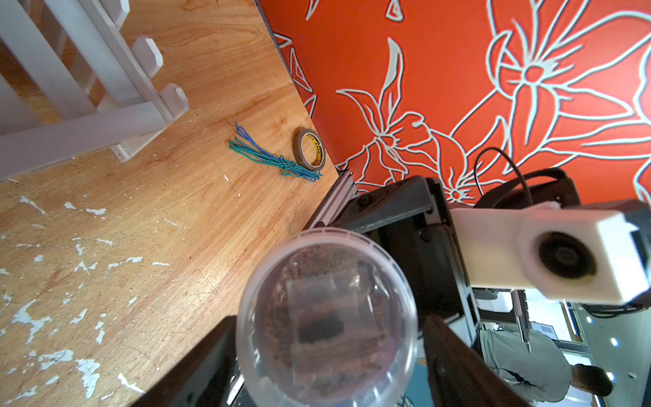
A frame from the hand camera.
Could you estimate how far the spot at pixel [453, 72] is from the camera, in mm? 474
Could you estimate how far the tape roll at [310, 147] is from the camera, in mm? 570
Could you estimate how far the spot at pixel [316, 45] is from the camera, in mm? 562
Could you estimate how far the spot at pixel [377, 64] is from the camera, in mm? 528
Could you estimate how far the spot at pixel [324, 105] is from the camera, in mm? 636
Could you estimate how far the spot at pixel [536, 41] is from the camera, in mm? 400
